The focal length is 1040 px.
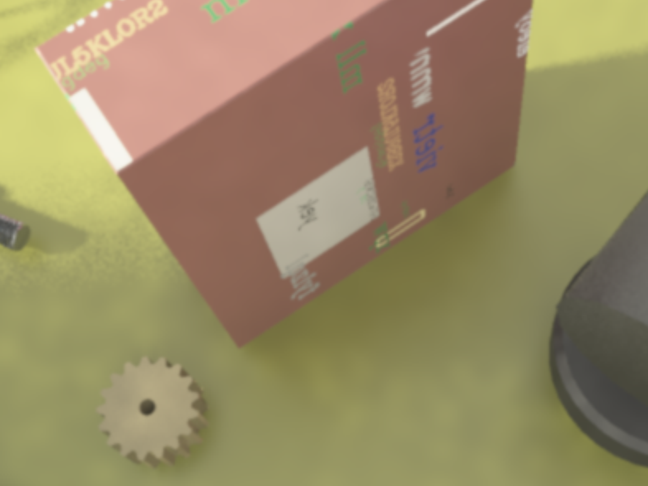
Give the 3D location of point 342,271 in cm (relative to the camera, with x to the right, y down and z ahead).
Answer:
(0.9, 1.4, 51.8)

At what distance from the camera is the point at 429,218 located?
0.53 meters

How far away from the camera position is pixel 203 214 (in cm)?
39.0

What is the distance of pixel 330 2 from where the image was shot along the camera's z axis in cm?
34.9

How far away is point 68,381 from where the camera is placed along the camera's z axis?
527 mm

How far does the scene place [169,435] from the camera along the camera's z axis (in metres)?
0.49

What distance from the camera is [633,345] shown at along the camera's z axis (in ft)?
1.23

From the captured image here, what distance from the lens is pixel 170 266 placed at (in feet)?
1.78

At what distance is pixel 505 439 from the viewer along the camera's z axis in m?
0.49

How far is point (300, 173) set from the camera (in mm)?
410
